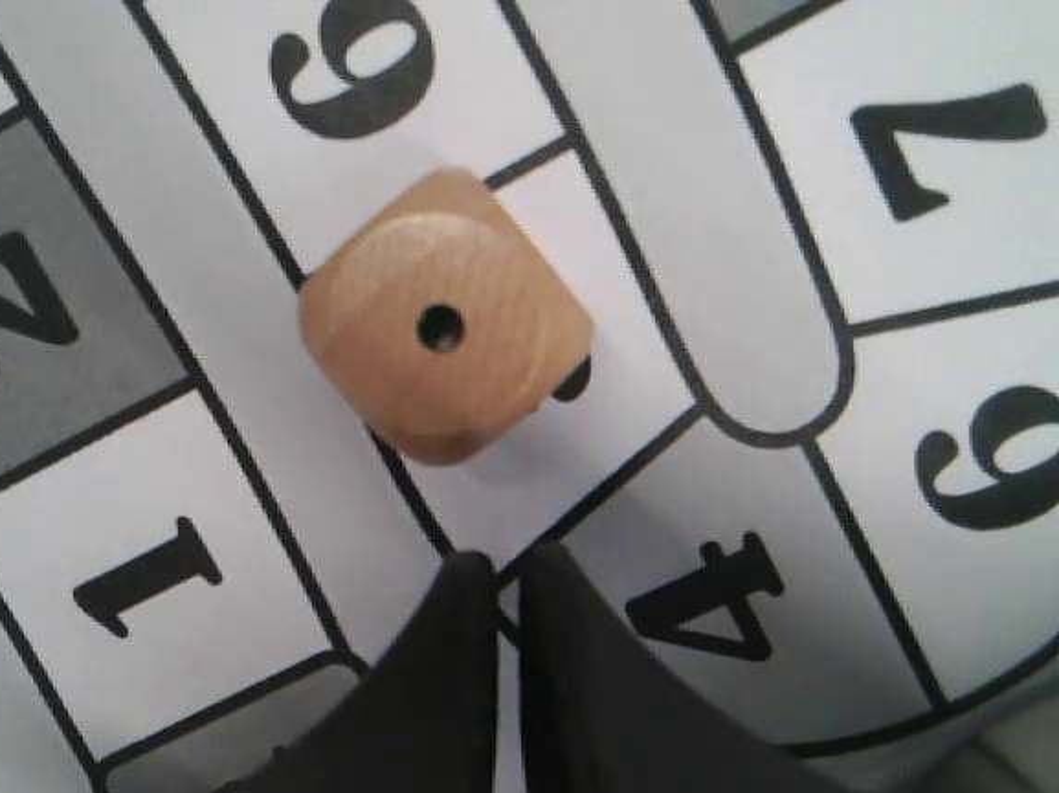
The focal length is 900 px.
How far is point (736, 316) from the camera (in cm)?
13.2
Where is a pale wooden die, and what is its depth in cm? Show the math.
Location: (441, 322)
Opposite edges: (361, 227), (519, 419)
Size in pixels = √((519 − 361)² + (419 − 227)²) = 249 px
Actual size ≈ 2.9 cm
Distance from the camera = focal length × actual size ÷ size in pixels = 900 × 2.9 ÷ 249 = 10.5 cm
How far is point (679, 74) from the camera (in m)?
0.13
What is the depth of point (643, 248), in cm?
13.2
